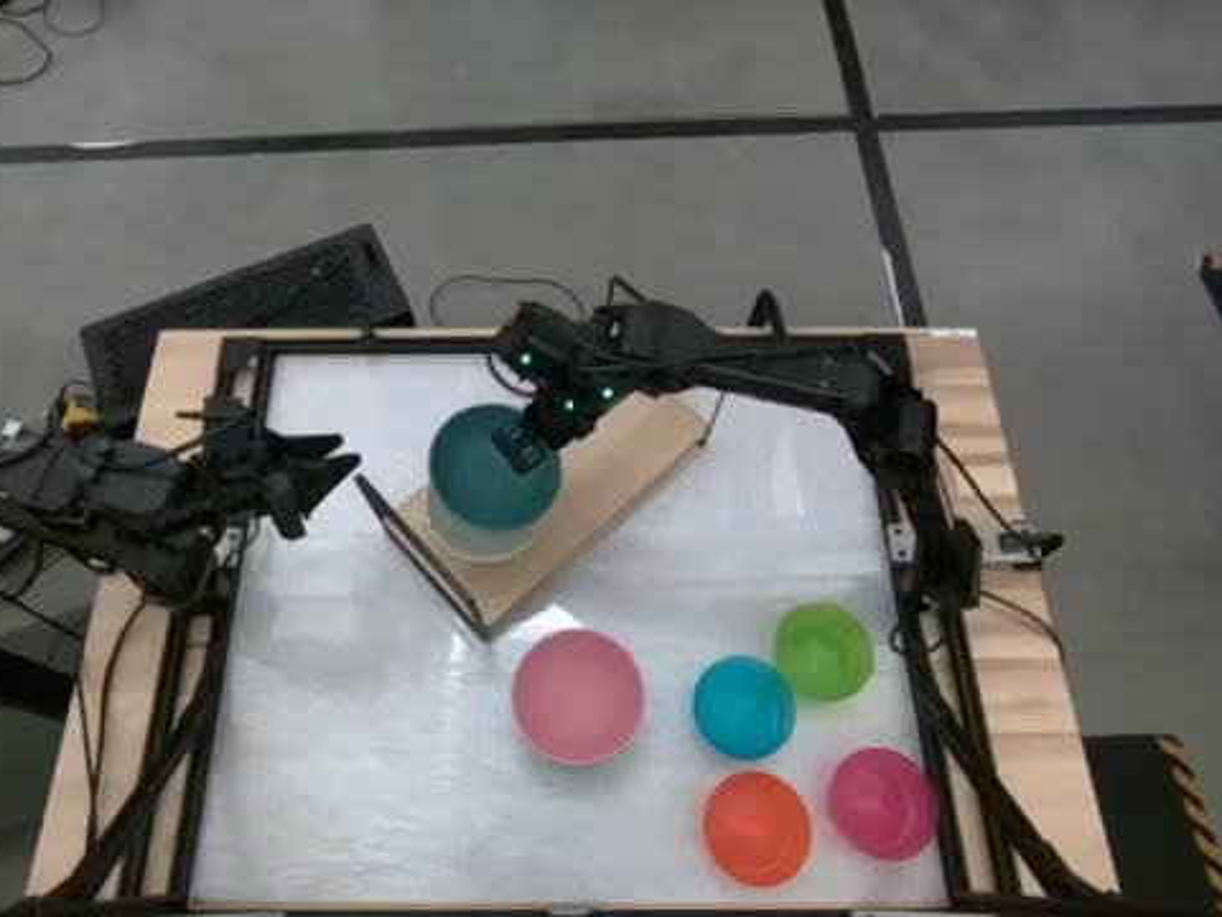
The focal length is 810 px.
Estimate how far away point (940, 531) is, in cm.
84.5
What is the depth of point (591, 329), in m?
0.747
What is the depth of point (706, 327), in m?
0.711
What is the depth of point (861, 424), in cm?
70.3
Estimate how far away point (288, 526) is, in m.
0.697
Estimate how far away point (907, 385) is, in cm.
73.8
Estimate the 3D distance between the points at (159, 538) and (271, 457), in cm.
13.2
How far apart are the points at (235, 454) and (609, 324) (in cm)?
35.5
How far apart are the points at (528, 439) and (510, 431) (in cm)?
2.0
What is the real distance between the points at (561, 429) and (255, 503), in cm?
31.3
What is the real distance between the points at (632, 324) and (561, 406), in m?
0.147
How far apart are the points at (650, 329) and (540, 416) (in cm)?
19.2
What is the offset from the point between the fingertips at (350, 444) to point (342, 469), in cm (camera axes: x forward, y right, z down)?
-3.4, 0.1, 2.5
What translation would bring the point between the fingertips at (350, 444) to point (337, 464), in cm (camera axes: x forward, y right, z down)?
-3.9, -0.2, 2.0
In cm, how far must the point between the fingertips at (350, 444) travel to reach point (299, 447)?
5.2
